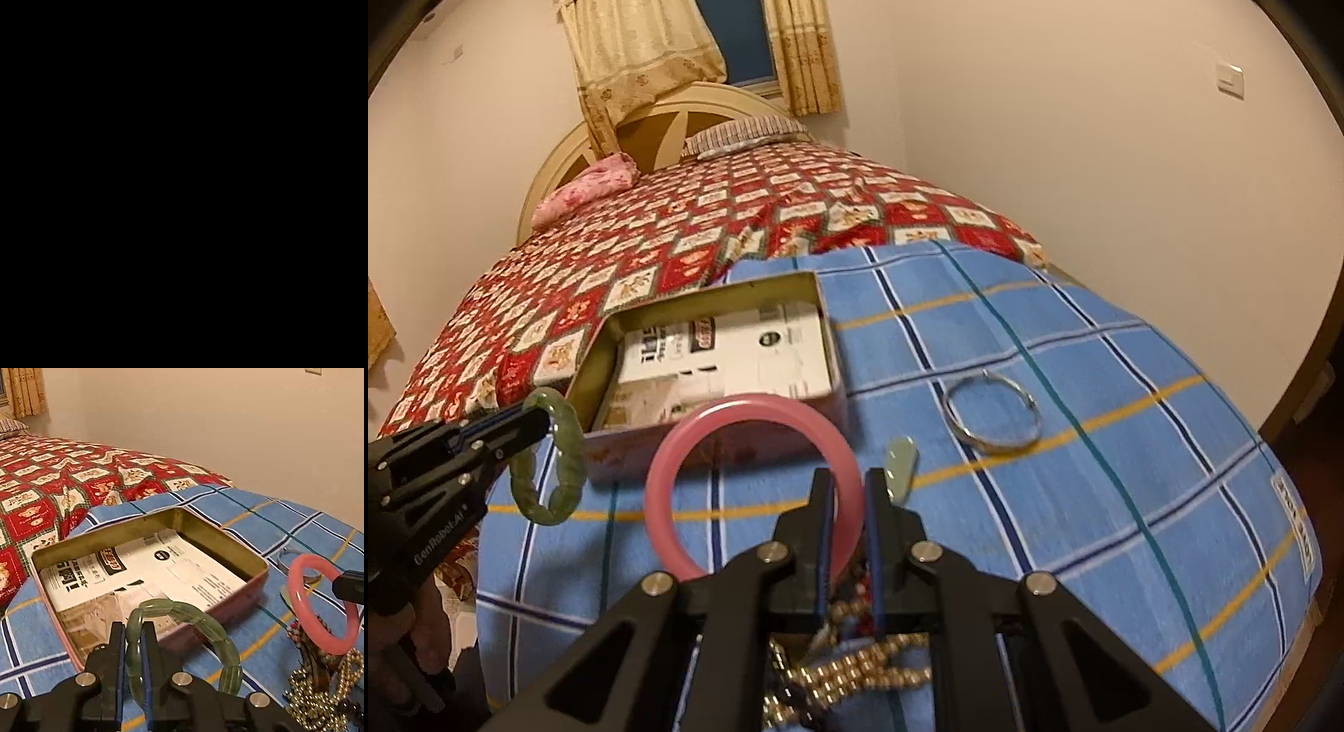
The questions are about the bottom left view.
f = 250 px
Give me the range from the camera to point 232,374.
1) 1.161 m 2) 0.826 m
1) 1.161 m
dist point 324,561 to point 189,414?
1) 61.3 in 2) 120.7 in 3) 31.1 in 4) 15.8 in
1) 61.3 in
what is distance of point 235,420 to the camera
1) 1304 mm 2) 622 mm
1) 1304 mm
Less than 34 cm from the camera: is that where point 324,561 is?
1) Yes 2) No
1) Yes
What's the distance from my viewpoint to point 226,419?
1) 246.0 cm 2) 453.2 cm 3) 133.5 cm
3) 133.5 cm
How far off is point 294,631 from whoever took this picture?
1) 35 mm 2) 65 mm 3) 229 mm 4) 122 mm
3) 229 mm
